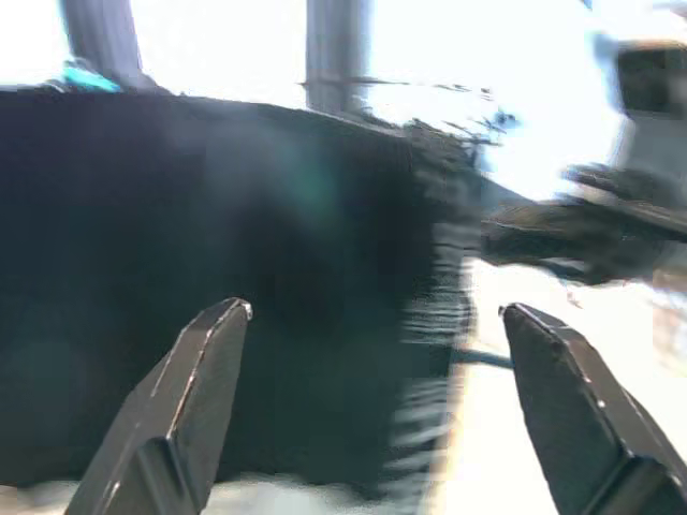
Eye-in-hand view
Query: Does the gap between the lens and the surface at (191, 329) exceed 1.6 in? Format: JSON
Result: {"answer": true}
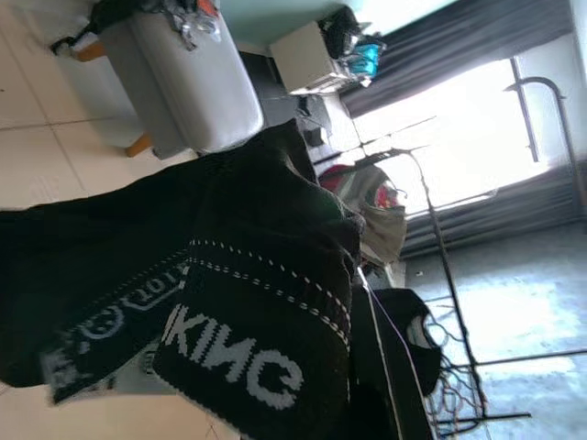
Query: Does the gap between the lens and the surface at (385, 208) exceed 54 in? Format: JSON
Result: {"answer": false}
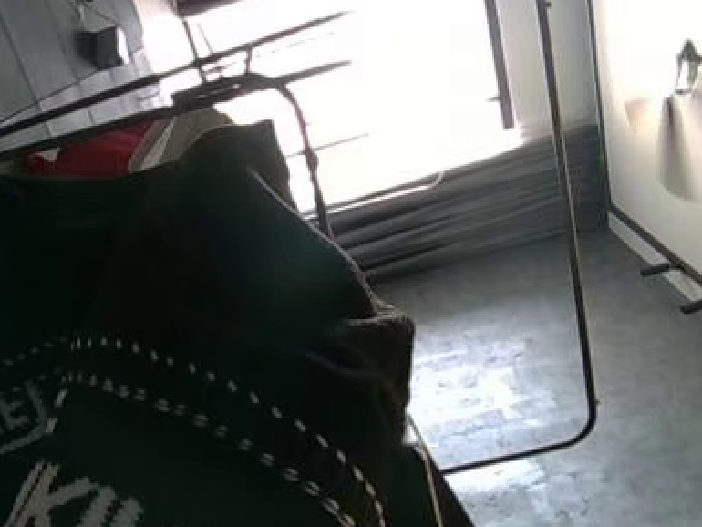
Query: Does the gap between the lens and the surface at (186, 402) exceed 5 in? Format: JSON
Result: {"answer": false}
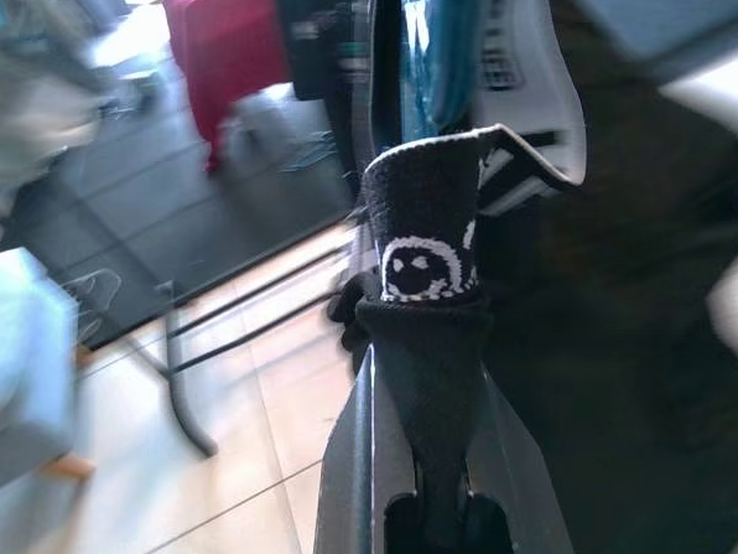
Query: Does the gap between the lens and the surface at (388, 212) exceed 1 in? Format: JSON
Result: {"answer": true}
